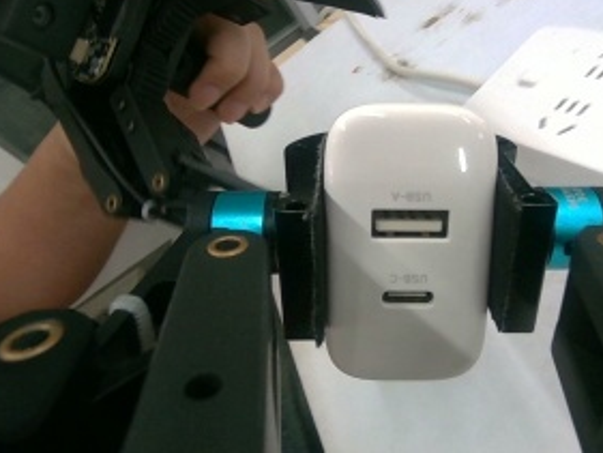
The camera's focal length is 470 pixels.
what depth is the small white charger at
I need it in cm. Maybe 9.5 cm.
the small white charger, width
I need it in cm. That'd be about 3.4 cm.
